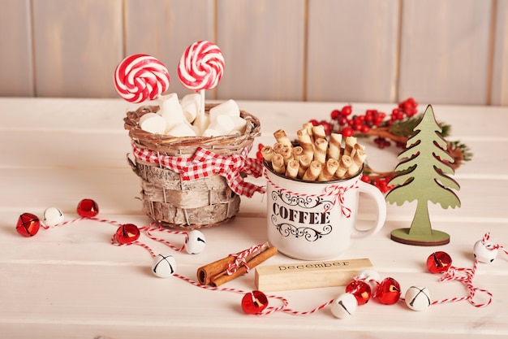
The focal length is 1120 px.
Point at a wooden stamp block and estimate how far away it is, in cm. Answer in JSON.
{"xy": [308, 274], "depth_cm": 110.8}
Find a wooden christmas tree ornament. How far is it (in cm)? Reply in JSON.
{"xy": [424, 181], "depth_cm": 120.1}
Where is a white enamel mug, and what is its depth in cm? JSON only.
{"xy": [316, 215], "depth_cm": 114.2}
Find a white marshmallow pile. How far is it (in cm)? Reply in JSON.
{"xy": [191, 118], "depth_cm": 126.7}
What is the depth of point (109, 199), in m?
1.332
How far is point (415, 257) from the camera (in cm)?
117.9
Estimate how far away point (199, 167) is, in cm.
118.8
